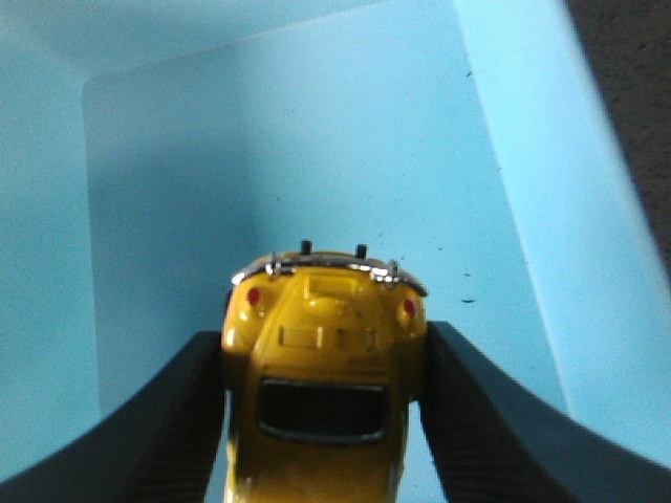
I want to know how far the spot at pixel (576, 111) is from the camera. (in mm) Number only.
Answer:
173
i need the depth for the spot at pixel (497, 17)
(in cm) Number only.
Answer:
21.8
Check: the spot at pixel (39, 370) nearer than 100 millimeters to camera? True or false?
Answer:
false
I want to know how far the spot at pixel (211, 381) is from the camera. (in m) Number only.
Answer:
0.101
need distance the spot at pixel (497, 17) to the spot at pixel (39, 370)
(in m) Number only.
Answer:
0.250
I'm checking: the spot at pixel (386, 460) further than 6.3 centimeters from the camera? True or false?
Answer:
true
